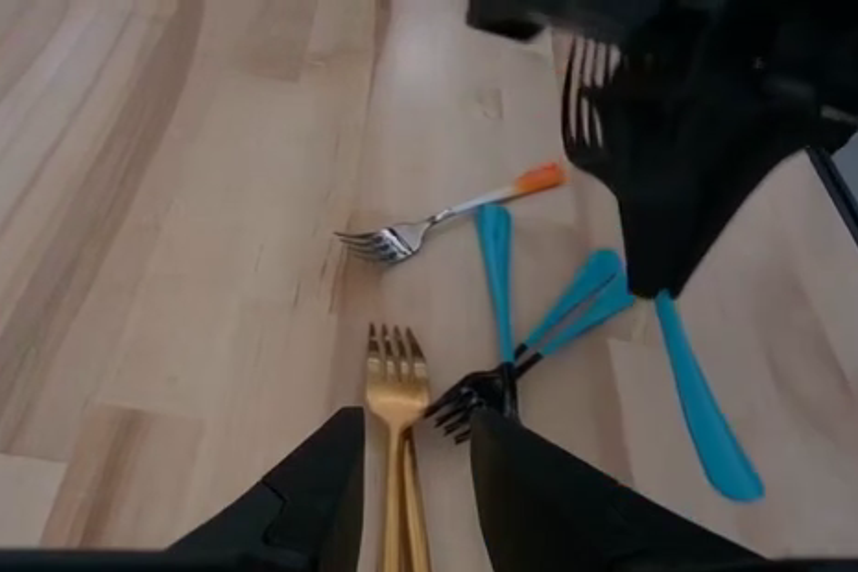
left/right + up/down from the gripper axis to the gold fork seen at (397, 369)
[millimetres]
Go 1mm right and 44mm down.
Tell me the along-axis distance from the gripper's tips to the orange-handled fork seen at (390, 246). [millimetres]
Close to 213mm.
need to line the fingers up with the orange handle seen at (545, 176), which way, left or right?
Easy: right.
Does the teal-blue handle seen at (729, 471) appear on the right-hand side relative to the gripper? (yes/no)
yes
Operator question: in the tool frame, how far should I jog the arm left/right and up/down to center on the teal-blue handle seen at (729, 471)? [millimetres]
The gripper should go 105mm right and 50mm down.
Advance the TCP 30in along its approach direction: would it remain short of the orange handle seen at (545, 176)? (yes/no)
no
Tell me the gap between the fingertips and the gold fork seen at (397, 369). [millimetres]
143mm from the fingertips.
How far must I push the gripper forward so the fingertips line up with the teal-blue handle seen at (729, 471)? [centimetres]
Something like 6.9cm.
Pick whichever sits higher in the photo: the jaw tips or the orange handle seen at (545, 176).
The orange handle seen at (545, 176) is higher in the photo.
